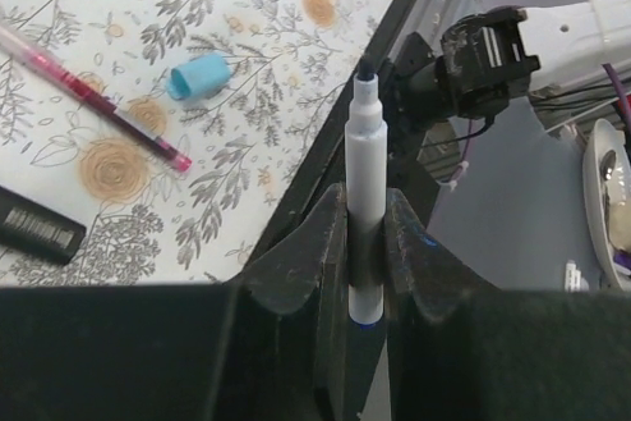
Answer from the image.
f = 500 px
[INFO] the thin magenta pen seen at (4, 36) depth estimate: 29 cm
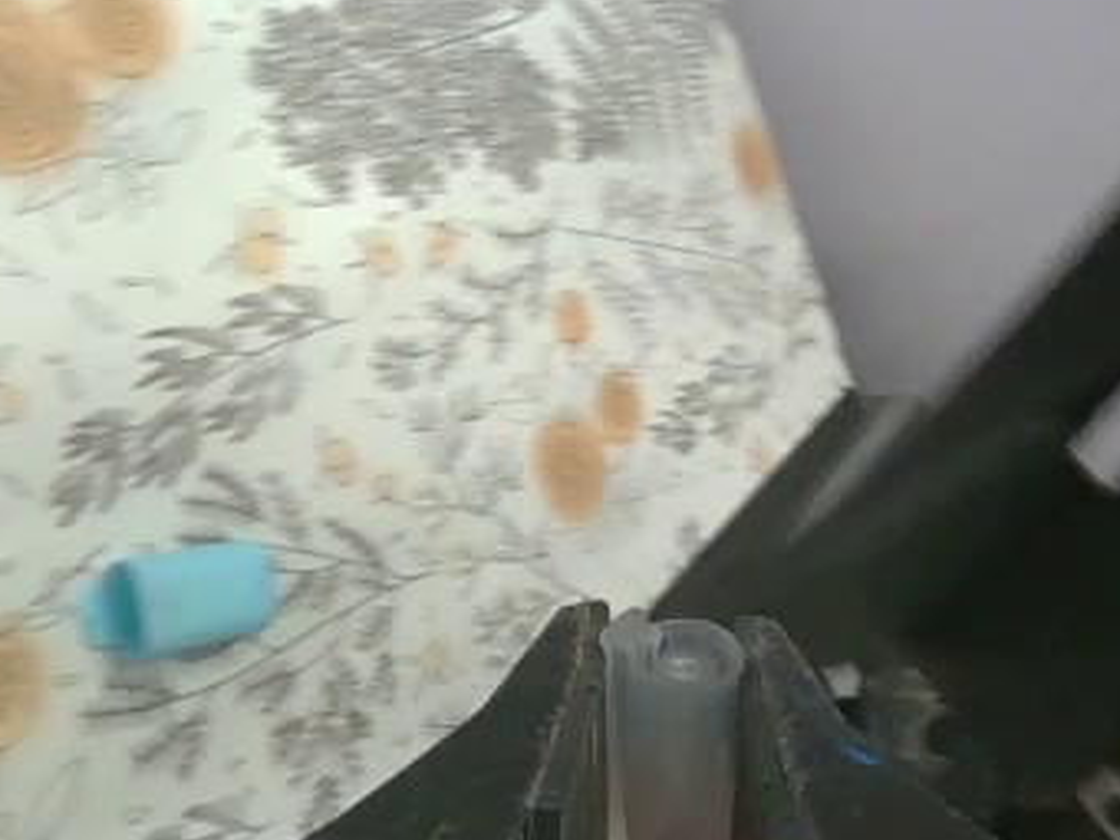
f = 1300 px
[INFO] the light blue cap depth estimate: 31 cm
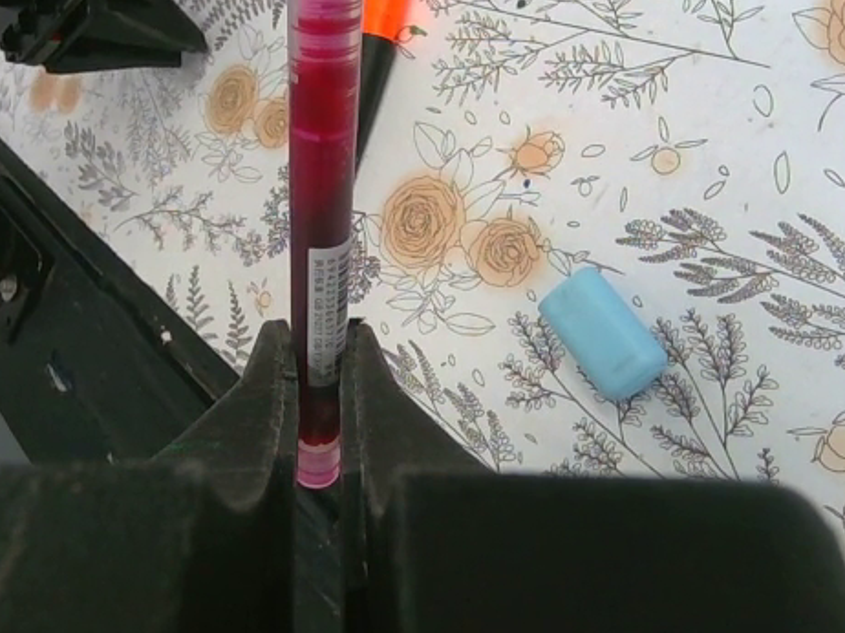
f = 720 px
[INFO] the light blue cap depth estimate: 22 cm
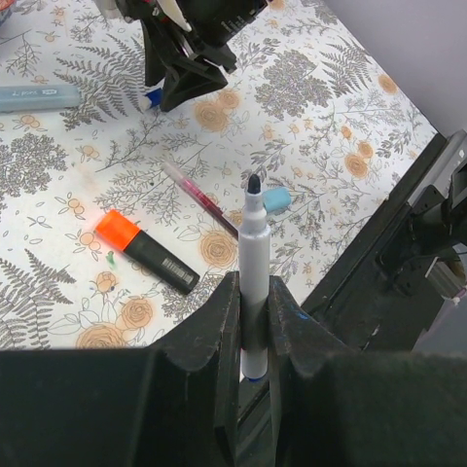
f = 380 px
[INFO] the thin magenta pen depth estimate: 40 cm
